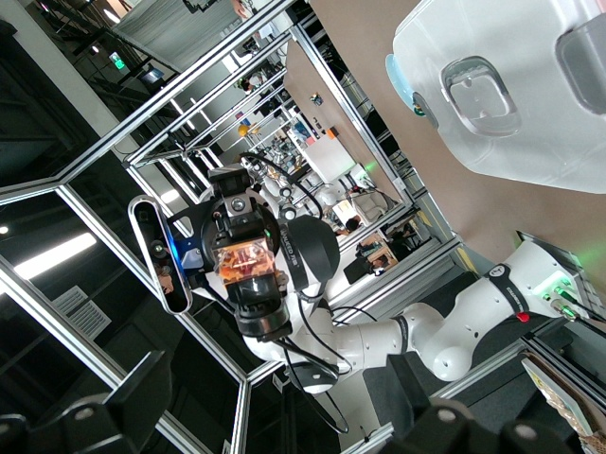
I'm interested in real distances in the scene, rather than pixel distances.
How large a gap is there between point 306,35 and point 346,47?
2.781ft

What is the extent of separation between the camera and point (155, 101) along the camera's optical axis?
1397 millimetres

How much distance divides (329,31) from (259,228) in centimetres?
127.9

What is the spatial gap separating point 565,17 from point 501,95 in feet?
0.377

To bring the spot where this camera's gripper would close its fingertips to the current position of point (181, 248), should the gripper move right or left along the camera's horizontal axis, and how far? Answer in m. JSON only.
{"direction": "left", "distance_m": 0.107}

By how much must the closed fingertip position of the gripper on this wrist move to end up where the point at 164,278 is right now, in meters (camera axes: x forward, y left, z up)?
(0.180, 0.122, 0.013)

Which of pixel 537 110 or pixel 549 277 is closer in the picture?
pixel 537 110

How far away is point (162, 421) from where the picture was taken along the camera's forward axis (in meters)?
1.126

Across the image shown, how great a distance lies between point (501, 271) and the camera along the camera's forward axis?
88.2cm

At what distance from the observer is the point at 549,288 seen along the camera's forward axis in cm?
81.4

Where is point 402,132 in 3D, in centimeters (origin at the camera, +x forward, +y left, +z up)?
(129.5, -34.5, 33.9)

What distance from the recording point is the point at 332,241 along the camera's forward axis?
489 millimetres

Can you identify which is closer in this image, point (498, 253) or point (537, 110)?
point (537, 110)

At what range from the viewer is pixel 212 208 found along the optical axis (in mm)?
325

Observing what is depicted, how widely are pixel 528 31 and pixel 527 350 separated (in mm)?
1797

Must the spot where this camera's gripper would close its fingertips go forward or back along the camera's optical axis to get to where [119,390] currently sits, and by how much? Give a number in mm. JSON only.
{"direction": "back", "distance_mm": 45}

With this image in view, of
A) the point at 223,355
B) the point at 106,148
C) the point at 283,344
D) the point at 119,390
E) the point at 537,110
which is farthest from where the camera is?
the point at 223,355

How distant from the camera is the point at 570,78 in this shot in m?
0.272

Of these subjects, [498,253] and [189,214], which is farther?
[498,253]

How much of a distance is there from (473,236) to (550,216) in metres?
0.602

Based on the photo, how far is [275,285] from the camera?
8.70 inches

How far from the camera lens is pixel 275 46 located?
213.0 centimetres

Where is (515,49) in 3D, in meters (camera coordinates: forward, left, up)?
(0.302, -0.175, 0.149)

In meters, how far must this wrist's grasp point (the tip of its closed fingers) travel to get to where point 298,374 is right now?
0.624

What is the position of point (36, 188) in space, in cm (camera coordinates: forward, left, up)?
(134.0, 99.3, 14.7)

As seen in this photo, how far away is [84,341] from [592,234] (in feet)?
4.036

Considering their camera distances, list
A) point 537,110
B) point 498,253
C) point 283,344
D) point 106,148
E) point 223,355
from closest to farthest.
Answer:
1. point 537,110
2. point 283,344
3. point 498,253
4. point 106,148
5. point 223,355
